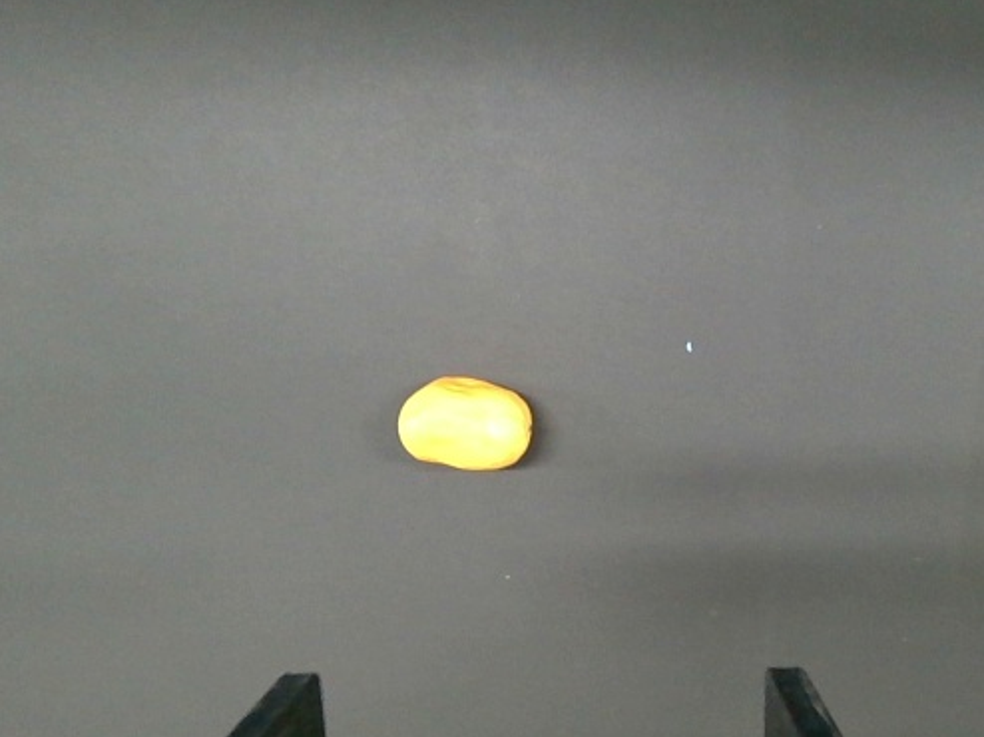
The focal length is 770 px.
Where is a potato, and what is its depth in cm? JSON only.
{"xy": [463, 423], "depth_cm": 51.4}
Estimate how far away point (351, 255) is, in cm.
54.8
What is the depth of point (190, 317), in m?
0.56
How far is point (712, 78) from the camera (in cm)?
52.0
